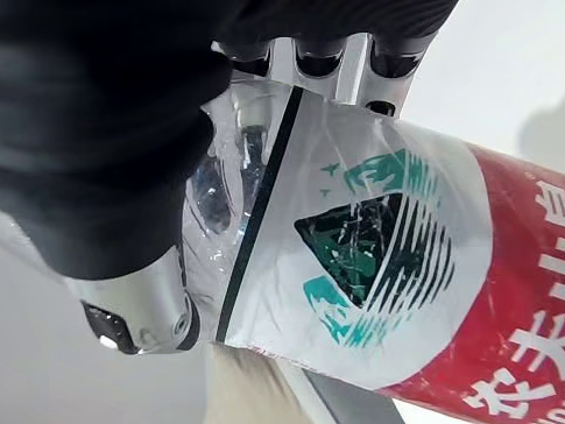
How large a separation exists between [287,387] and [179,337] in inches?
29.43

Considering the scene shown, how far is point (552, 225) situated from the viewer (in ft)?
0.306

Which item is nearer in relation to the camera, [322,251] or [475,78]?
[322,251]

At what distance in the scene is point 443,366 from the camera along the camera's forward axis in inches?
3.61

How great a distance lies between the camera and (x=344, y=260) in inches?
3.38

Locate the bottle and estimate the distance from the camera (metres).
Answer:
(402, 274), 0.086 metres

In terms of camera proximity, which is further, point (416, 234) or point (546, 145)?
point (546, 145)

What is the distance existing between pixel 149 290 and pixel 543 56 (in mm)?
231

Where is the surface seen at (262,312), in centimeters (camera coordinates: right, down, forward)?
(-0.5, 2.6, 9.1)

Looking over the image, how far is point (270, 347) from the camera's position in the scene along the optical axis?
96 millimetres

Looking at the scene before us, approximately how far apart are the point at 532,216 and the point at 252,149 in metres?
0.074

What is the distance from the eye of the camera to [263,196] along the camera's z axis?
85 millimetres

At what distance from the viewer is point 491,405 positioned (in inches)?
3.71

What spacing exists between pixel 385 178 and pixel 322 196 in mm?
17

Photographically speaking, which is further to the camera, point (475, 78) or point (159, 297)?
point (475, 78)

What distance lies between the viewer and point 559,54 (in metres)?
0.184

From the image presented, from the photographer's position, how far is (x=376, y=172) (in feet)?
0.291

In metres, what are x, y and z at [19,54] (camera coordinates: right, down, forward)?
(-0.031, -0.018, 0.039)
